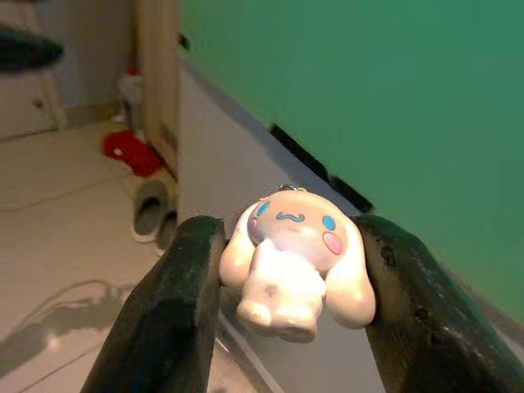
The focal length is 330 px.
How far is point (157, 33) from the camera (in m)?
0.885
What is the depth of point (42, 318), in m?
0.814
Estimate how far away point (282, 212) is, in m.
0.083
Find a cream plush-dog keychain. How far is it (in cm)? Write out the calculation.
Pixel: (293, 254)
Endpoints: (274, 194), (312, 340)
Size in pixels = √((312 − 274)² + (340 − 194)²) = 151 px
True size ≈ 3.7 cm
Depth = focal length × true size ÷ size in pixels = 330 × 3.7 ÷ 151 = 8.1 cm
